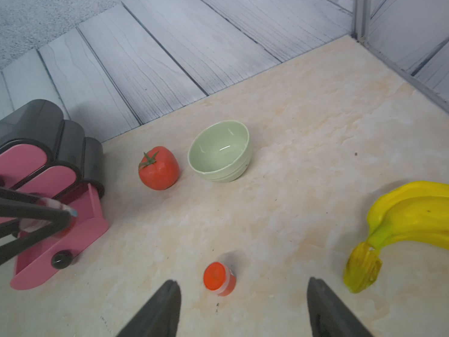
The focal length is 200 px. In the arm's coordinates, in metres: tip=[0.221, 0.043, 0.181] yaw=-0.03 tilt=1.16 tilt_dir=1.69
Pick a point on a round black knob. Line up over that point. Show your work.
Round black knob: at (62, 259)
Going straight down, the gripper lands at: (298, 316)
Error right in the picture ≈ -0.397 m
Error up in the picture ≈ 0.082 m
Picture right, in the arm's axes = (cos(yaw), sin(yaw)) = (cos(-0.03), sin(-0.03)) = (1.000, -0.030)
Picture up, in the arm's axes = (-sin(yaw), cos(yaw)) = (0.030, 1.000)
Move = error right · picture right + error up · picture up = -0.397 · (1.000, -0.030) + 0.082 · (0.030, 1.000) = (-0.395, 0.094) m
New position = tip + move = (0.221, 0.043) + (-0.395, 0.094) = (-0.174, 0.137) m
Distance to move = √((-0.395)² + 0.094²) = 0.406 m
Lined up already (within 0.02 m)? 0.406 ≥ 0.02, so no
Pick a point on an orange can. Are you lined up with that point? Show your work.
Orange can: at (219, 277)
Going straight down, the gripper lands at: (298, 316)
Error right in the picture ≈ -0.084 m
Error up in the picture ≈ 0.035 m
Picture right, in the arm's axes = (cos(yaw), sin(yaw)) = (cos(-0.03), sin(-0.03)) = (1.000, -0.030)
Picture up, in the arm's axes = (-sin(yaw), cos(yaw)) = (0.030, 1.000)
Move = error right · picture right + error up · picture up = -0.084 · (1.000, -0.030) + 0.035 · (0.030, 1.000) = (-0.083, 0.038) m
New position = tip + move = (0.221, 0.043) + (-0.083, 0.038) = (0.138, 0.081) m
Distance to move = √((-0.083)² + 0.038²) = 0.091 m
Lined up (within 0.02 m)? 0.091 ≥ 0.02, so no
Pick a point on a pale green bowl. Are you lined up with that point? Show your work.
Pale green bowl: at (221, 151)
Going straight down, the gripper lands at: (298, 316)
Error right in the picture ≈ -0.105 m
Error up in the picture ≈ 0.245 m
Picture right, in the arm's axes = (cos(yaw), sin(yaw)) = (cos(-0.03), sin(-0.03)) = (1.000, -0.030)
Picture up, in the arm's axes = (-sin(yaw), cos(yaw)) = (0.030, 1.000)
Move = error right · picture right + error up · picture up = -0.105 · (1.000, -0.030) + 0.245 · (0.030, 1.000) = (-0.098, 0.248) m
New position = tip + move = (0.221, 0.043) + (-0.098, 0.248) = (0.123, 0.291) m
Distance to move = √((-0.098)² + 0.248²) = 0.267 m
Lined up (within 0.02 m)? 0.267 ≥ 0.02, so no
